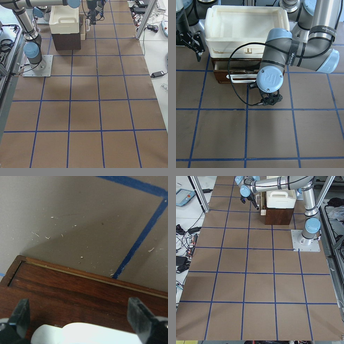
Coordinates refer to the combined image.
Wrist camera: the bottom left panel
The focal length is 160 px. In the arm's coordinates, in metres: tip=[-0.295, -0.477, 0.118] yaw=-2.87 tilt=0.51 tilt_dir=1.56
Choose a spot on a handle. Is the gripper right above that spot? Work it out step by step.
Handle: at (84, 333)
Spot straight below the gripper: (86, 234)
Gap right in the picture ≈ 0.009 m
Gap up in the picture ≈ -0.058 m
Picture right, in the arm's axes = (cos(yaw), sin(yaw)) = (cos(-2.87), sin(-2.87)) = (-0.963, -0.268)
Picture up, in the arm's axes = (-sin(yaw), cos(yaw)) = (0.268, -0.963)
Move = gap right * picture right + gap up * picture up = 0.009 * (-0.963, -0.268) + (-0.058) * (0.268, -0.963) = (-0.024, 0.053) m
New position = tip + move = (-0.295, -0.477) + (-0.024, 0.053) = (-0.319, -0.424) m
Length of the move = sqrt((-0.024)^2 + 0.053^2) = 0.058 m
Lined up (within 0.02 m)? 0.058 >= 0.02, so no
